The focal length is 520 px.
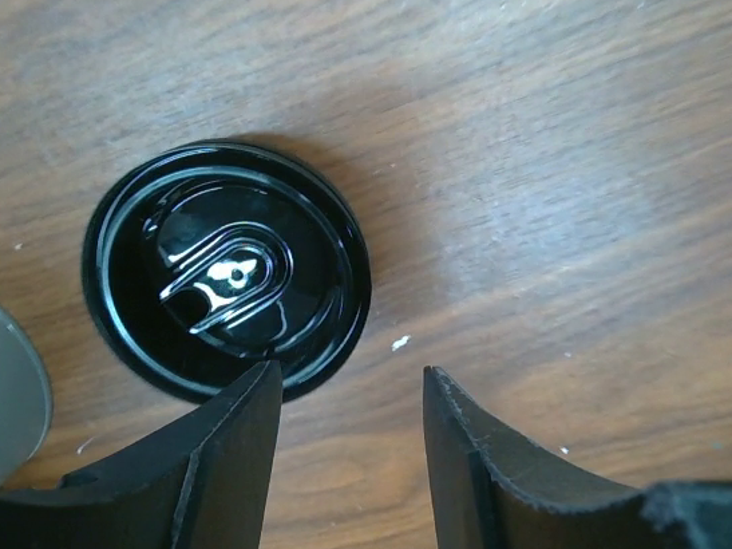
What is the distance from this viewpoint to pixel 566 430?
218 millimetres

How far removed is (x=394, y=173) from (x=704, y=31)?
0.111 meters

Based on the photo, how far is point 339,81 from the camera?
0.580ft

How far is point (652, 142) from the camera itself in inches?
7.05

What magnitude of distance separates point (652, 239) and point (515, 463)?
0.473 feet

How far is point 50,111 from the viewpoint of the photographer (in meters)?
0.184

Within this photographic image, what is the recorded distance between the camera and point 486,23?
16.9 centimetres

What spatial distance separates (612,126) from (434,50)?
6.7 cm

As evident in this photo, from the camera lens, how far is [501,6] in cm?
16.7

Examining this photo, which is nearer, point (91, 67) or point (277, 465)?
point (91, 67)

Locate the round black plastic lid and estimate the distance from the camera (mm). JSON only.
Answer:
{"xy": [226, 287], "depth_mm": 182}

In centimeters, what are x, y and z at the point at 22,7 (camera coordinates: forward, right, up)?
(17.4, -11.2, 8.7)

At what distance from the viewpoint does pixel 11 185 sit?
193 millimetres

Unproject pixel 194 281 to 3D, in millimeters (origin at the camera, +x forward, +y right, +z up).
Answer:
(180, -59, -3)

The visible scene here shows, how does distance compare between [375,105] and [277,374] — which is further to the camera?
[375,105]

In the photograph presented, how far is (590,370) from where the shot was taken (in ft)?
0.685

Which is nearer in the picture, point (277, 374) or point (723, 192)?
point (277, 374)

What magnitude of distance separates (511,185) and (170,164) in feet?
0.374
